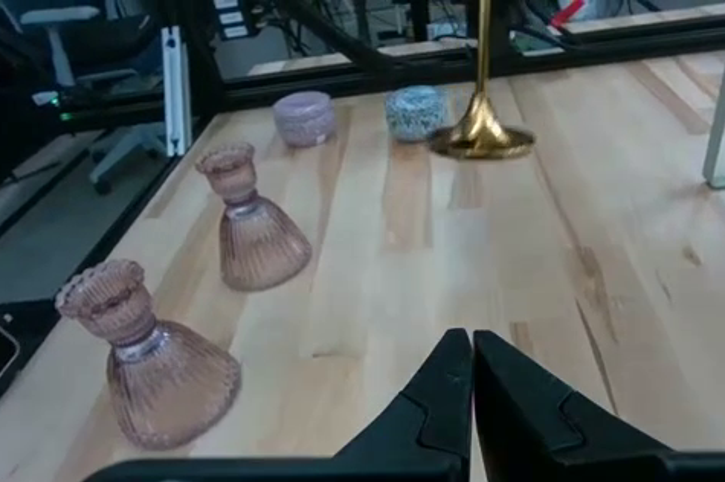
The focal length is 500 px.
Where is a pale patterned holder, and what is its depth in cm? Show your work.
Location: (171, 372)
Edges: (66, 284), (210, 427)
Apparent span = √((210 - 66)² + (427 - 284)²) = 203 px
True span ≈ 10.2 cm
Distance from the camera = focal length · true span / apparent span = 500 · 10.2 / 203 = 25.1 cm
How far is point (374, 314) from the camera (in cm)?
32.2
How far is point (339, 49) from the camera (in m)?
0.60
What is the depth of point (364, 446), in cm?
6.0
